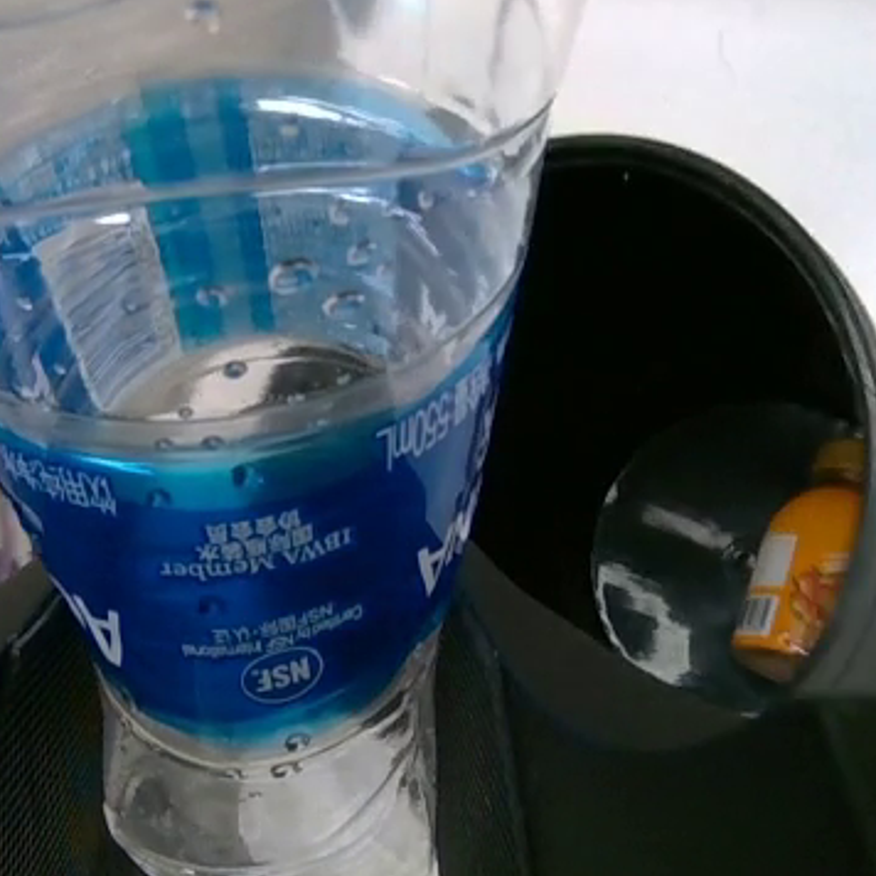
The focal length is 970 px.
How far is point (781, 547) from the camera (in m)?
0.456
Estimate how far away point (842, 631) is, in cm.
25.0
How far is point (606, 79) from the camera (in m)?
0.661
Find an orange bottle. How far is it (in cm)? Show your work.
Location: (805, 547)
Edges: (762, 673), (846, 439)
Size in the image = sqrt((846 - 762)**2 + (673 - 439)**2) = 249 px
Physical size ~ 12.3 cm
Distance = focal length * physical size / size in the image = 970 * 12.3 / 249 = 47.9 cm
